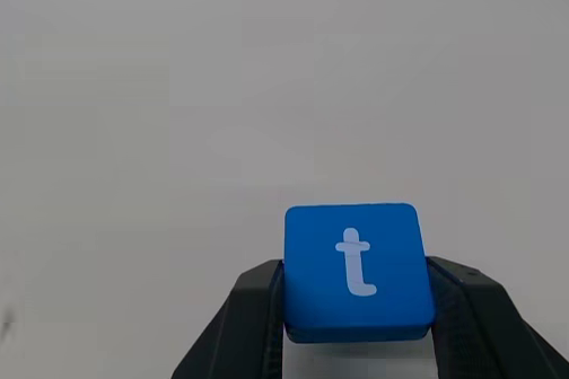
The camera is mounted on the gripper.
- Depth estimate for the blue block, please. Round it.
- Around 9 cm.
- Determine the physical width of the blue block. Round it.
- Around 3 cm.
